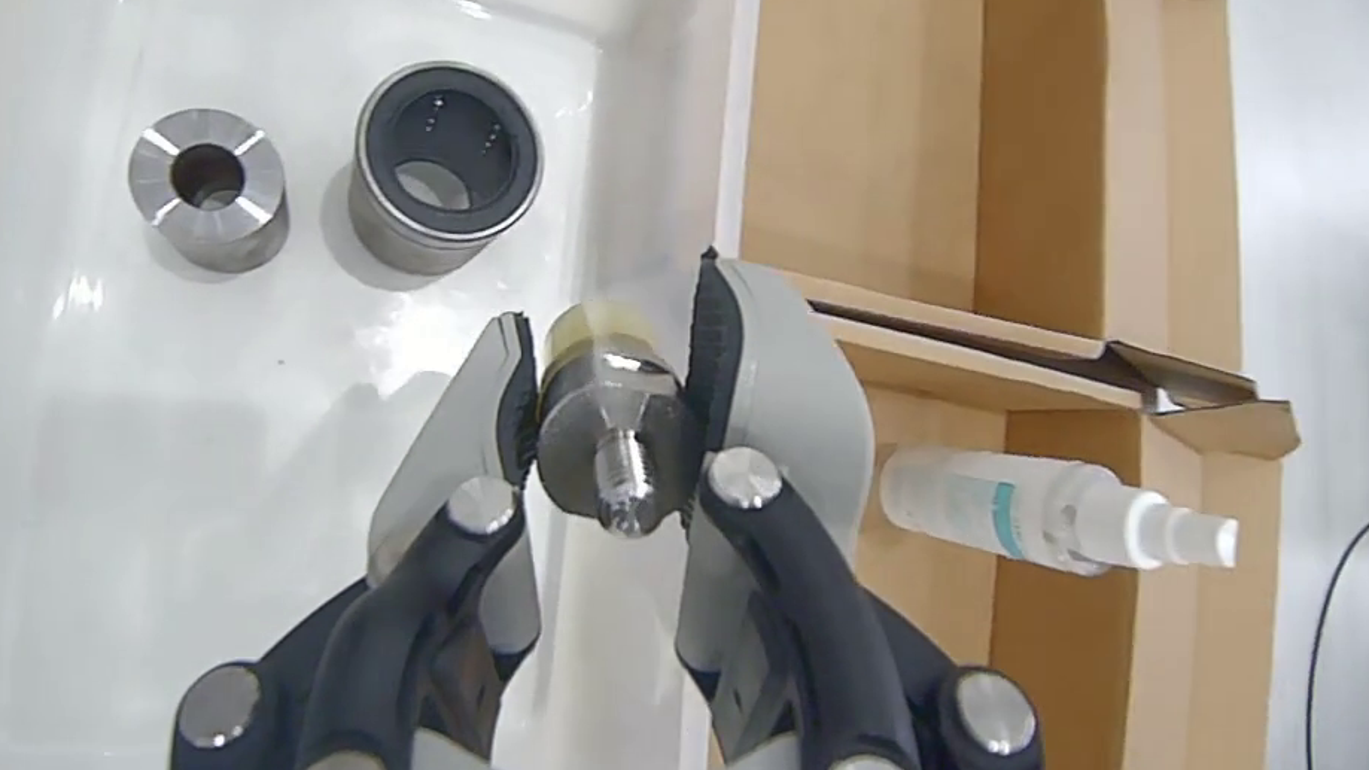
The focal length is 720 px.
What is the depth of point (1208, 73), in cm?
49.2
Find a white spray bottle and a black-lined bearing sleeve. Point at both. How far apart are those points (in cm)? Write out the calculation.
White spray bottle: pixel (1042, 517), depth ~ 25.0 cm
Black-lined bearing sleeve: pixel (443, 163), depth ~ 24.9 cm
Difference across the image ~ 24.8 cm
Depth difference = 25.0 - 24.9 = 0.1 cm
Total distance = sqrt(difference across the image**2 + depth difference**2) = sqrt(24.8**2 + 0.1**2) = 24.8 cm
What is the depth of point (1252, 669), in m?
0.432
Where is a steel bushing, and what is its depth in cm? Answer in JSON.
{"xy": [210, 183], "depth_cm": 20.4}
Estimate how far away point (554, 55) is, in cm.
28.9
